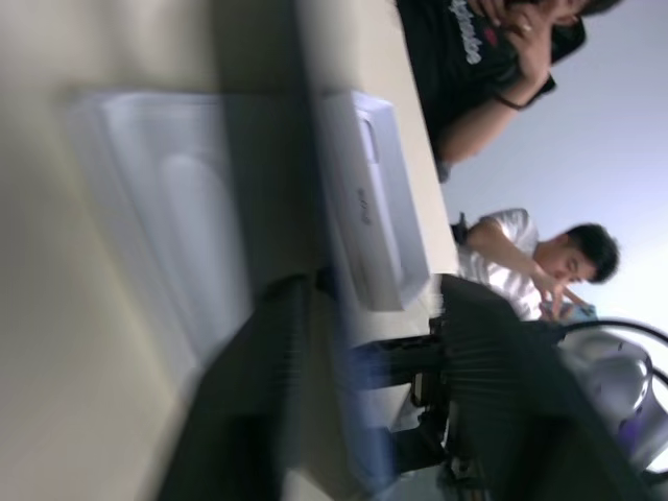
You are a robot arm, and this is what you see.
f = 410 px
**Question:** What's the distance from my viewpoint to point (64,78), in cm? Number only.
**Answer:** 12.9

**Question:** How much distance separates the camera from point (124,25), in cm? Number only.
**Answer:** 15.0

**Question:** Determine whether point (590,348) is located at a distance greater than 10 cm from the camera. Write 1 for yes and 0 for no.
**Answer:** 1

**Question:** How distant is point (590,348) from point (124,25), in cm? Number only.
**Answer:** 31.5

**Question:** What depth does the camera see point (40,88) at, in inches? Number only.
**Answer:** 4.8

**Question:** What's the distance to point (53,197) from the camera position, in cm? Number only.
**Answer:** 12.4

